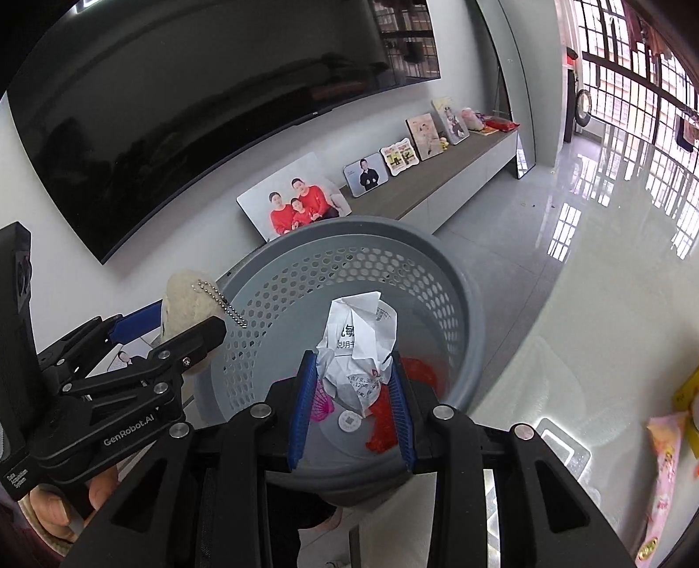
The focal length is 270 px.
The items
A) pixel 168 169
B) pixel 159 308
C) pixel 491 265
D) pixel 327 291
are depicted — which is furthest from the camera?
pixel 491 265

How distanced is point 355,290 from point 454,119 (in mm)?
1223

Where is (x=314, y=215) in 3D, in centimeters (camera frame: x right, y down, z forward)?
(-10.9, -21.6, 82.9)

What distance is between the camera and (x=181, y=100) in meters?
0.44

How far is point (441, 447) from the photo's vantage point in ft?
0.21

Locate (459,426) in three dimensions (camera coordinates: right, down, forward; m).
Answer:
(0.032, 0.041, 0.066)

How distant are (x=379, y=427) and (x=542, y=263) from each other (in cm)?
116.2

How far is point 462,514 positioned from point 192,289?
0.17 meters

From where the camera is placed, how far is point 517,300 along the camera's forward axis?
966 millimetres

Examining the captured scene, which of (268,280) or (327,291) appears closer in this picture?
(268,280)

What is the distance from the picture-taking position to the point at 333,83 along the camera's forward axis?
2.217 feet

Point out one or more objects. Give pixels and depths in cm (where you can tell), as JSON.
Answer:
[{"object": "crumpled white printed paper", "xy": [356, 346], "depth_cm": 10.4}, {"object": "glossy white table", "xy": [591, 316]}, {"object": "white round tag", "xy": [348, 420], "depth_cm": 39.0}, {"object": "wall television", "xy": [195, 109], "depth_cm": 47.8}, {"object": "plush", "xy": [187, 298], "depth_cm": 14.0}, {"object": "pink wrapper", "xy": [666, 465]}]

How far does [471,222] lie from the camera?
4.293ft

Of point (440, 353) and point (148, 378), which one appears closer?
point (148, 378)

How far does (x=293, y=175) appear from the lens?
785 mm

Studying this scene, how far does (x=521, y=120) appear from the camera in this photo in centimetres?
134.0

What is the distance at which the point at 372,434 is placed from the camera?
0.36m

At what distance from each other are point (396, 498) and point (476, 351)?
10.8 centimetres
